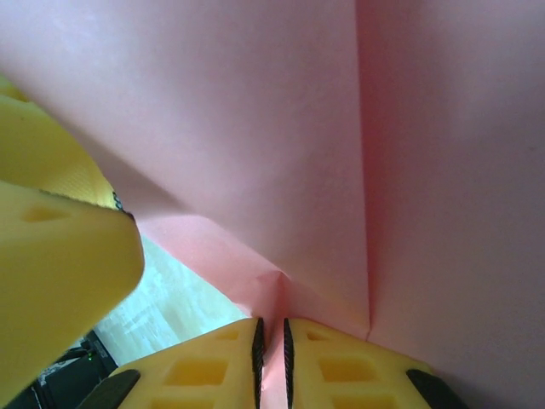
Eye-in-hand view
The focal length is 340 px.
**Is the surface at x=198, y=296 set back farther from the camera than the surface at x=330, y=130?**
Yes.

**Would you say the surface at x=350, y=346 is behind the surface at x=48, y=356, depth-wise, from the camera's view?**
Yes.

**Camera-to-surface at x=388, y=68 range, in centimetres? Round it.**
Approx. 5 cm.

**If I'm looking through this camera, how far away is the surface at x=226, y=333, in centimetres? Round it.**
Approx. 8 cm.

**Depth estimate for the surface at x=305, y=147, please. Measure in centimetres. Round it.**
Approx. 7 cm.

